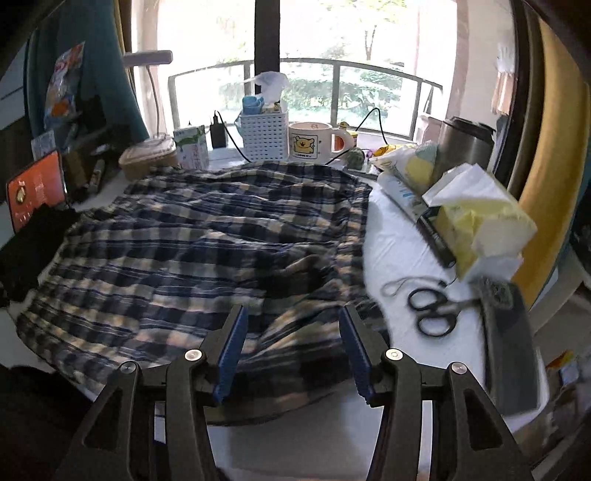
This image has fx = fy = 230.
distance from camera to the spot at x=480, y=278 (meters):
0.200
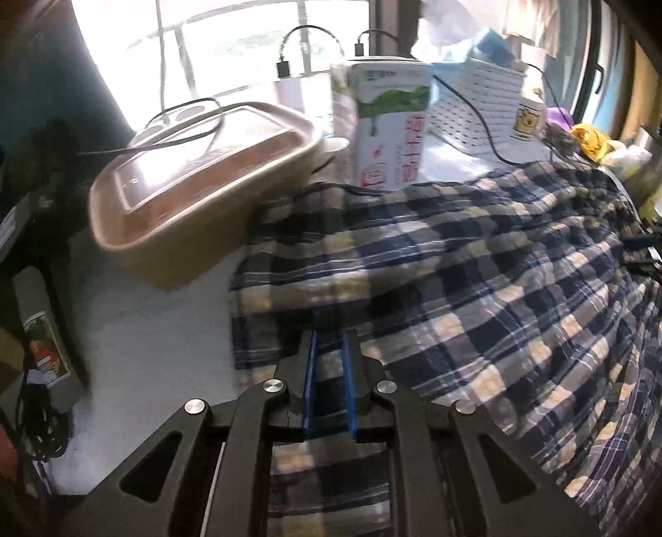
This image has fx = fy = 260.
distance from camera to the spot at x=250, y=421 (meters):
0.058
